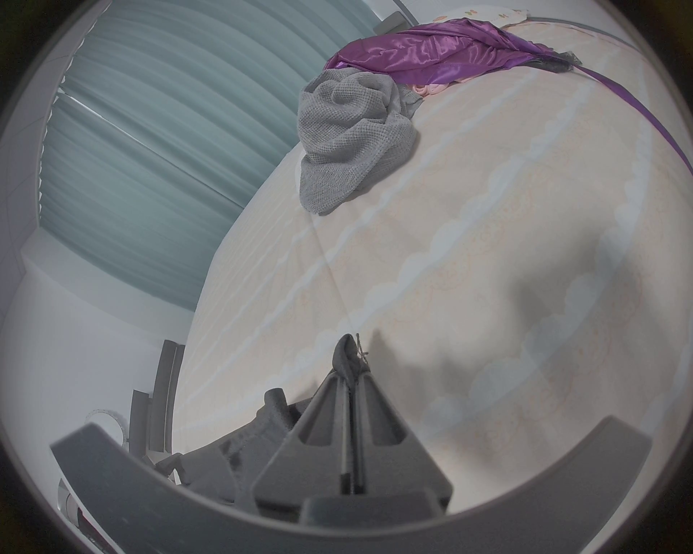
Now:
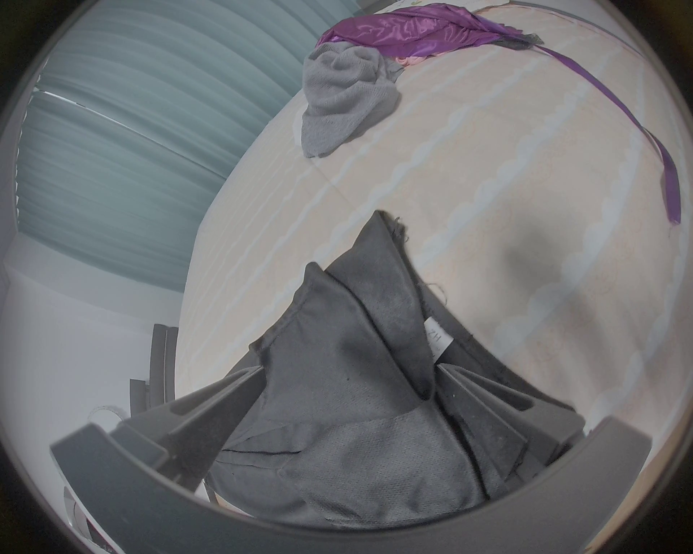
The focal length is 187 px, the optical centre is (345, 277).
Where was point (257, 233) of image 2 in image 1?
[250, 294]
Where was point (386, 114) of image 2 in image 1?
[399, 163]
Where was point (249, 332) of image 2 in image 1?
[232, 410]
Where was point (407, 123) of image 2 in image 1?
[427, 182]
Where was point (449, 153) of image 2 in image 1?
[490, 248]
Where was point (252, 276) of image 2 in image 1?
[241, 346]
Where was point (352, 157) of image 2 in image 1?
[352, 226]
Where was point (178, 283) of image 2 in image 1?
[191, 302]
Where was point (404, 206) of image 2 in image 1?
[412, 335]
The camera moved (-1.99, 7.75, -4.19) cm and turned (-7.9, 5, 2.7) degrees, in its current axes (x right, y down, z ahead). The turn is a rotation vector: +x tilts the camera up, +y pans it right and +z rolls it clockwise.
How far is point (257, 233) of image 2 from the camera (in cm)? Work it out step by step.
Same point in image 1: (250, 294)
Lens distortion: too large to triangulate
Depth ≈ 32.1 cm
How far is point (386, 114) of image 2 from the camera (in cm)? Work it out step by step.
Same point in image 1: (399, 163)
Lens distortion: too large to triangulate
Depth ≈ 19.7 cm
